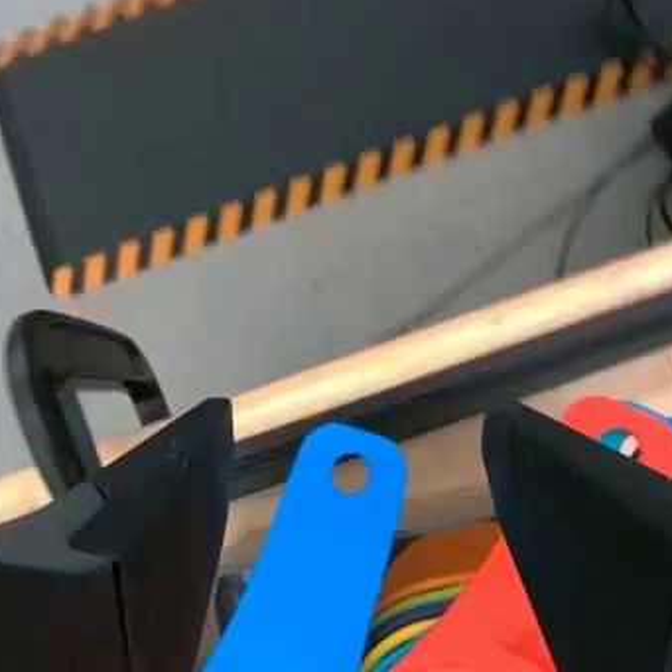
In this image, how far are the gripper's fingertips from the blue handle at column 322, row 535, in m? 0.066 metres
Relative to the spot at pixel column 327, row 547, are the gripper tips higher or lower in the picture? higher
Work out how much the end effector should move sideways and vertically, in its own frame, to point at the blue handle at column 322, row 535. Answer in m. left by 0.006 metres, down by 0.052 metres
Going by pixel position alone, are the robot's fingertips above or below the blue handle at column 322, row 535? above
